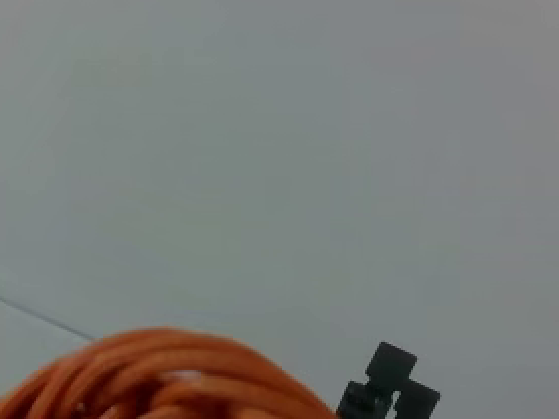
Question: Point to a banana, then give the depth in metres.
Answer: I can't find the banana in this picture.

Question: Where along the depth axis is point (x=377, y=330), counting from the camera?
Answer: It's about 0.733m away.

